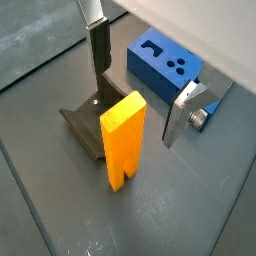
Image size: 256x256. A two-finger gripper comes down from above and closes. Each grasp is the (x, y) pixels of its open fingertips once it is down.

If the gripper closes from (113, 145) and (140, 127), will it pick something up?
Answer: No

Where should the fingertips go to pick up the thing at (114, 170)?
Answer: [[103, 152], [149, 121]]

